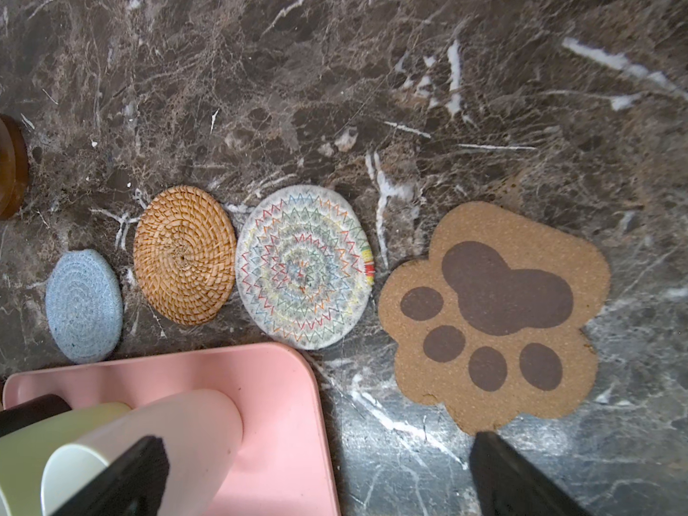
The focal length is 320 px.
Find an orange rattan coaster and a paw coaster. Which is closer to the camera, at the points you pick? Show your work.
Orange rattan coaster: pixel (185, 231), depth: about 26.0 cm
Paw coaster: pixel (485, 312), depth: about 18.5 cm
Compare the depths: 18.5 < 26.0
Closer to the camera: paw coaster
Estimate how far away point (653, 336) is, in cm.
16.3
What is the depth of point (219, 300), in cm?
25.3
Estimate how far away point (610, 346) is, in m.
0.170
